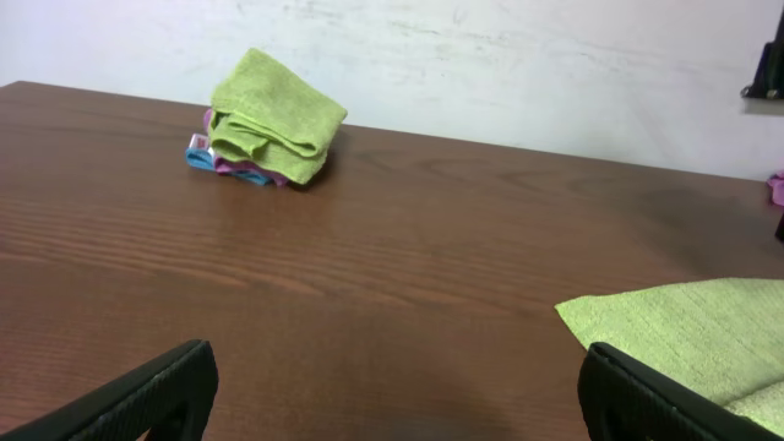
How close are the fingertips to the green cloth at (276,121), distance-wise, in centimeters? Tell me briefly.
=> The gap between the jaw tips and the green cloth at (276,121) is about 35.9 centimetres.
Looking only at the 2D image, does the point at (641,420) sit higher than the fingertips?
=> No.
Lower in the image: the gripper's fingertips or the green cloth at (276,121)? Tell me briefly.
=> In the image, the gripper's fingertips appear lower than the green cloth at (276,121).
